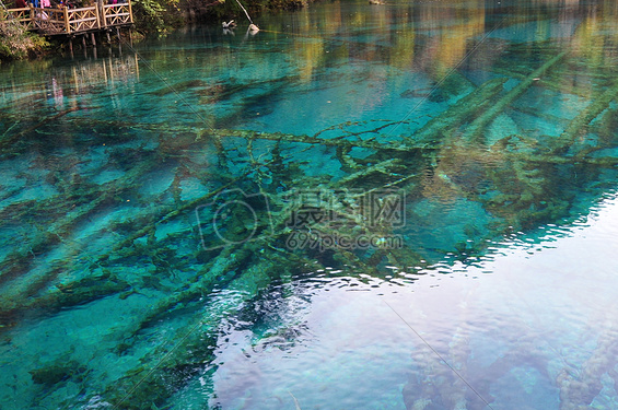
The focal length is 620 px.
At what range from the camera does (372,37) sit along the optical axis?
24754 millimetres

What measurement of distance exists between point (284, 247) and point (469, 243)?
86.1 inches

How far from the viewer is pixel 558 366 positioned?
522 cm

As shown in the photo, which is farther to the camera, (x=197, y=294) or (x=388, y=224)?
(x=388, y=224)

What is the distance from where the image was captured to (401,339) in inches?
223

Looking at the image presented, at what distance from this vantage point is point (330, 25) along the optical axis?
29.9m

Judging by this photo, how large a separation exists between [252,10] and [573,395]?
3545cm

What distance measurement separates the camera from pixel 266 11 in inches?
1543

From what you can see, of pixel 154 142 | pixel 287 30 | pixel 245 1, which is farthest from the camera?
pixel 245 1

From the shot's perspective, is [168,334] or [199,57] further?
[199,57]

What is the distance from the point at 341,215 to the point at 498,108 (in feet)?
20.6

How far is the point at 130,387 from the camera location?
5171mm

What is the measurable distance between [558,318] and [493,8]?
31.8m

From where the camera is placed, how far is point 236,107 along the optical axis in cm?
1440

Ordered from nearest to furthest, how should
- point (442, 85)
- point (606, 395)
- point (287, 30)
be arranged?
point (606, 395) < point (442, 85) < point (287, 30)

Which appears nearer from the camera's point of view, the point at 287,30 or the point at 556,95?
the point at 556,95

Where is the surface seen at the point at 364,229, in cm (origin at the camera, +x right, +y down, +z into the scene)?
(70, 30, 778)

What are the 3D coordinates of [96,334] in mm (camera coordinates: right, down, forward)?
(-2043, 1243, 5955)

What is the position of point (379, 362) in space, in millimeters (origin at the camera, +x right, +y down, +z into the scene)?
(608, 1371, 5395)

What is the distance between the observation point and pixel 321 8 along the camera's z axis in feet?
133

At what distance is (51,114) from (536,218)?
11.1 metres

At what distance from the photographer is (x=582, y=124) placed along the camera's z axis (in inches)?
454

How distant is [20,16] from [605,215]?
2211cm
